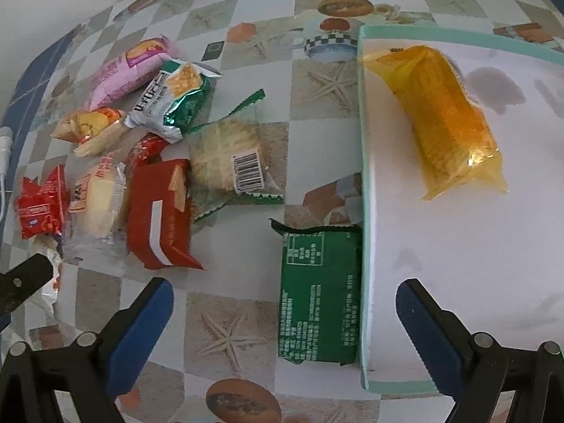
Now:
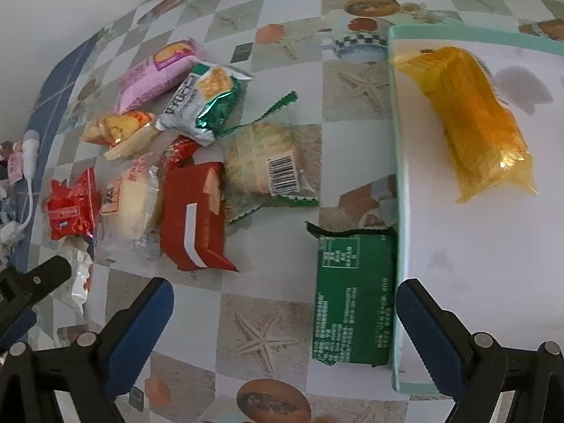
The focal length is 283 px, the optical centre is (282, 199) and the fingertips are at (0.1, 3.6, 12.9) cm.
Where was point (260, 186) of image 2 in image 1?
[225, 183]
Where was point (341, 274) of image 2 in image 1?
[305, 271]
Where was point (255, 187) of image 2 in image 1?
[220, 184]
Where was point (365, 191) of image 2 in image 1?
[330, 189]
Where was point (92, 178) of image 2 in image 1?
[62, 176]
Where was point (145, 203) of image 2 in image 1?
[111, 201]
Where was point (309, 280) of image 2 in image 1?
[273, 277]
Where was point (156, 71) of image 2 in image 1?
[127, 68]
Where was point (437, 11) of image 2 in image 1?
[411, 13]
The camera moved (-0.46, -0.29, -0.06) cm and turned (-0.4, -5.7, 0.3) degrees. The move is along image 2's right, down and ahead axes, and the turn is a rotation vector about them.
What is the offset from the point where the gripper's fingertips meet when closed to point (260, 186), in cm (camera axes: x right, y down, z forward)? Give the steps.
In image 1: (225, 183)
Lens distortion: small
With the camera's turn undone = (225, 183) rotated by (0.4, 5.7, -0.3) degrees = (254, 181)
Parallax in x = 254 - 260 = -6 px, too small to triangulate
Depth by eye ≈ 17.6 cm
Right of the camera = (x - centre x) · depth / focal length = (260 - 282) · 17.6 / 283 = -1.4 cm
Down from the camera = (y - centre y) · depth / focal length = (186 - 199) · 17.6 / 283 = -0.8 cm
Offset = (right, down, depth) - fingertips = (-1.4, -0.8, 17.6) - (0.1, 3.6, 12.9) = (-1.5, -4.4, 4.7) cm
Between the fingers? no
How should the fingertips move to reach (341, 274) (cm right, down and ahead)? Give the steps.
In image 1: (305, 271)
Lens distortion: small
With the camera's turn undone = (305, 271) rotated by (0.4, 5.7, -0.3) degrees = (334, 270)
Parallax in x = 334 - 341 = -7 px, too small to triangulate
Depth by eye ≈ 14.0 cm
Right of the camera ≈ 3.0 cm
Down from the camera ≈ 3.9 cm
Offset = (right, down, depth) - fingertips = (3.0, 3.9, 14.0) - (0.1, 3.6, 12.9) = (2.9, 0.3, 1.1) cm
Between the fingers? maybe
